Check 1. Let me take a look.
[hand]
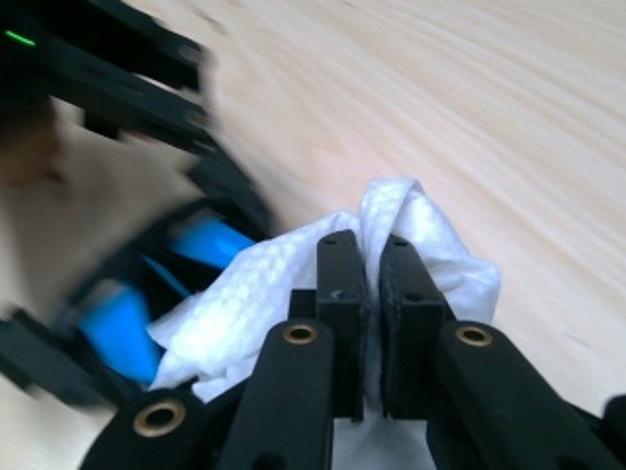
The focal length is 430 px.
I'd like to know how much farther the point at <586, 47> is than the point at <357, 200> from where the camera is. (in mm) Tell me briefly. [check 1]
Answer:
49 mm.
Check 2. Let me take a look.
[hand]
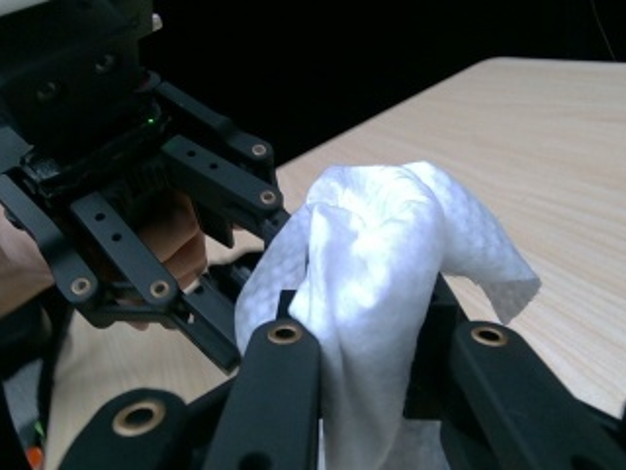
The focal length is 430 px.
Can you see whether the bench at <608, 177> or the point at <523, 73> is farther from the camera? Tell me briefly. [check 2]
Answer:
That would be the point at <523, 73>.
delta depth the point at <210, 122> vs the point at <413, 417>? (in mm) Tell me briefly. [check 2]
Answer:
Depth difference is 76 mm.
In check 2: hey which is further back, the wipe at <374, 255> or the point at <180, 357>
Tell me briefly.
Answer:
I think the point at <180, 357>.
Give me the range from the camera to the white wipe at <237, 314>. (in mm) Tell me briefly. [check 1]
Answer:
Roughly 90 mm.
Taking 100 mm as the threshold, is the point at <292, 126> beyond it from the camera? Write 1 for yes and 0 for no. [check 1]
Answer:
1
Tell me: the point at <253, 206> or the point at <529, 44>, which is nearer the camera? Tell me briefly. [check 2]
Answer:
That would be the point at <253, 206>.
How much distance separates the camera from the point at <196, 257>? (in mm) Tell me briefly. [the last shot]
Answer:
The camera is 197 mm from the point at <196, 257>.
